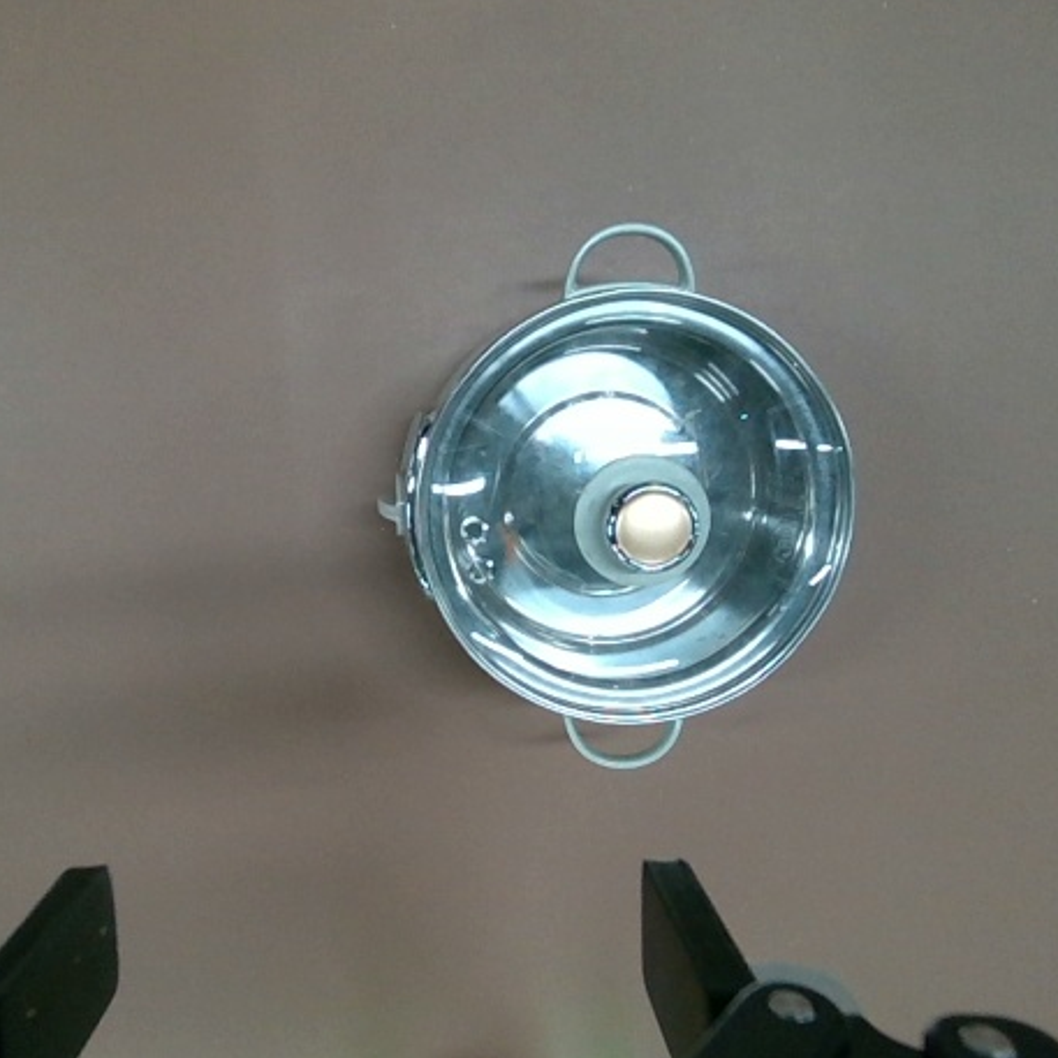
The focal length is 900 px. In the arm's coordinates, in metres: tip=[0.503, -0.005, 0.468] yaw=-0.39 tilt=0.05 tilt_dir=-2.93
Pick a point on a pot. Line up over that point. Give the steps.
Pot: pixel (621, 508)
Going straight down, the gripper lands at: (439, 568)
Offset right in the image ≈ 0.093 m
Offset up in the image ≈ 0.038 m
Image right, in the arm's axes = (cos(yaw), sin(yaw)) = (cos(-0.39), sin(-0.39)) = (0.925, -0.380)
Image up, in the arm's axes = (-sin(yaw), cos(yaw)) = (0.380, 0.925)
Move = offset right × image right + offset up × image up = 0.093 × (0.925, -0.380) + 0.038 × (0.380, 0.925) = (0.100, 0.000) m
Goal = tip + move = (0.503, -0.005) + (0.100, 0.000) = (0.603, -0.005) m
Length of the move = √(0.100² + 0.000²) = 0.100 m
Already lined up (within 0.02 m)? 0.100 ≥ 0.02, so no
